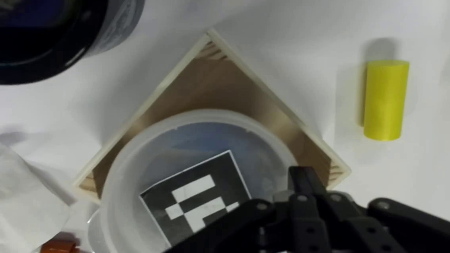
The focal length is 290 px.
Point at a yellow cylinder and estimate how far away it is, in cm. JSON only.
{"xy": [388, 72], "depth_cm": 21.9}
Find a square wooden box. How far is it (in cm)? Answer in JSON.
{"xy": [211, 76], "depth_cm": 21.9}
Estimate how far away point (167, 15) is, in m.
0.21
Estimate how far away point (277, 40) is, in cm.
22.3
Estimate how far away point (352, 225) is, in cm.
9.8
